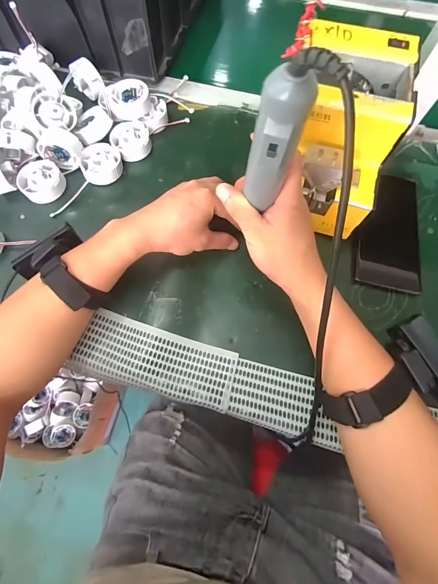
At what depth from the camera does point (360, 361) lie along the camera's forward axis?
28.0 centimetres

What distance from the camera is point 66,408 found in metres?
0.855

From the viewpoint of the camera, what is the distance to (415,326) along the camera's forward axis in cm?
29.0

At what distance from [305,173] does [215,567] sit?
0.463 metres

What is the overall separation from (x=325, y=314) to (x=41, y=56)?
54.2cm

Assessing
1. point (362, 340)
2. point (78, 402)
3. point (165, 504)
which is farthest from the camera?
point (78, 402)

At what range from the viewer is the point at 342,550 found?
0.465 metres

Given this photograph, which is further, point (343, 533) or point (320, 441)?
point (343, 533)

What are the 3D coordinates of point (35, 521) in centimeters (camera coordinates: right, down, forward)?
(-52.1, 62.6, 99.9)

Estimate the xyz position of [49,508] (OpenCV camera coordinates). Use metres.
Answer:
(-0.492, 0.604, 1.018)

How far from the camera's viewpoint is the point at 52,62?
1.479 ft

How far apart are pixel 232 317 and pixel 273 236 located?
0.121 meters

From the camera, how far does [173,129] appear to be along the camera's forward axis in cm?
45.4

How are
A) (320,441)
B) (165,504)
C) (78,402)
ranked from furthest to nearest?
(78,402) → (165,504) → (320,441)

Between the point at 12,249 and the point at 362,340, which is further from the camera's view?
the point at 12,249

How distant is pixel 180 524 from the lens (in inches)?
17.66

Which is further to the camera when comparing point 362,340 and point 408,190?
point 408,190

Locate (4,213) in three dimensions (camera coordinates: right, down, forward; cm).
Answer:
(-28.8, -10.8, 40.6)

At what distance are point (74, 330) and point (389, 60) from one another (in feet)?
1.408

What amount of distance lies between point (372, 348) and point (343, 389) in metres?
0.043

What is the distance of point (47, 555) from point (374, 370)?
1.137m

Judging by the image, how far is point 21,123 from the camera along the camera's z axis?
1.349ft

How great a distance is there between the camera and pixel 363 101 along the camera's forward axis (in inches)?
11.01
